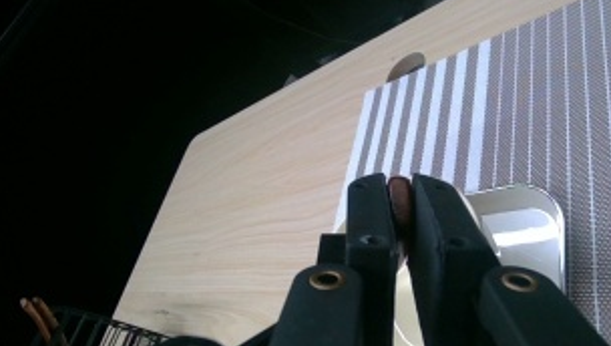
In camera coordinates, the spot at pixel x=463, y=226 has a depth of 0.081 m.
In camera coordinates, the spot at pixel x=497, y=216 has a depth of 0.275 m.
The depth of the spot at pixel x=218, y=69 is 1.537 m.
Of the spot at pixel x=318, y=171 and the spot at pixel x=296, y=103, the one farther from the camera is the spot at pixel x=296, y=103.
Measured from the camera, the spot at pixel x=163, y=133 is 1.401 m away.
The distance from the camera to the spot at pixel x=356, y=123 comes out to 0.463 m.
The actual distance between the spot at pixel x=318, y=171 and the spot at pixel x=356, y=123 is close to 0.066 m.
